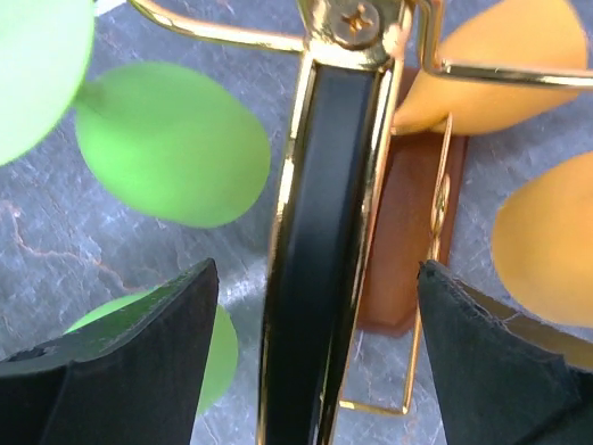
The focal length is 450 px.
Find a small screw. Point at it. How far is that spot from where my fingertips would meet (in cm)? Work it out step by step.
Where the fingertips would meet: pixel (316, 274), depth: about 14.9 cm
Small screw: pixel (356, 18), depth: about 10.5 cm
Ahead = object depth - fingertip depth = 10.5 - 14.9 = -4.4 cm
Right of the fingertips: about 1.0 cm
Down from the fingertips: about -6.6 cm
Distance = sqrt(ahead^2 + right^2 + down^2) = sqrt((-4.4)^2 + 1.0^2 + (-6.6)^2) = 8.0 cm
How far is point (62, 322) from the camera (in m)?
0.384
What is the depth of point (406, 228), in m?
0.343
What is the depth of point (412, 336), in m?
0.346
